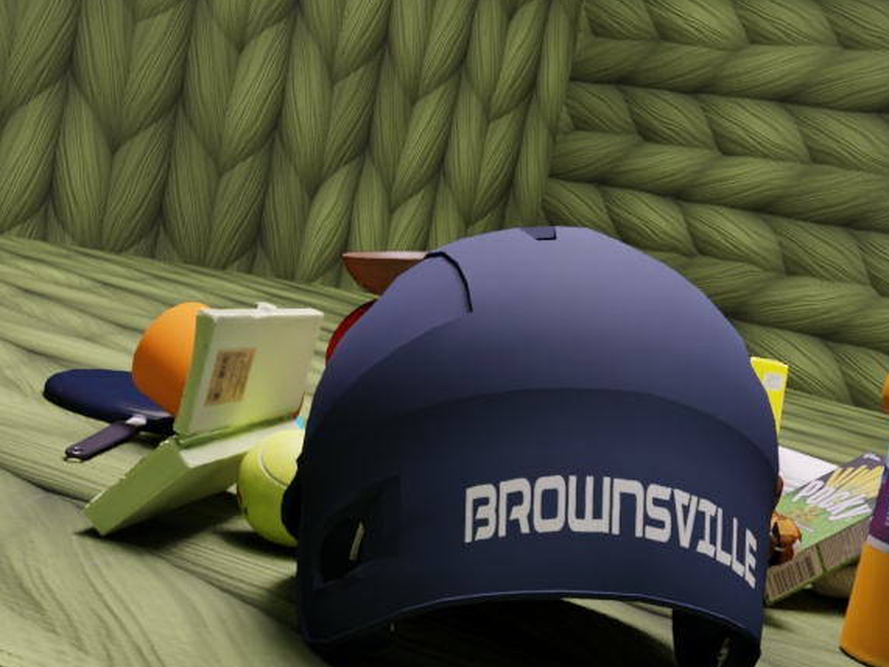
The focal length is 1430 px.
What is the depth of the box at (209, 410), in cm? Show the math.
Edges: (184, 305), (108, 534)
Physical size ≈ 13.7 cm
Size in pixels = sqrt((184 - 108)^2 + (534 - 305)^2) = 241 px
Distance from the camera = focal length * physical size / size in pixels = 1430 * 13.7 / 241 = 81.3 cm
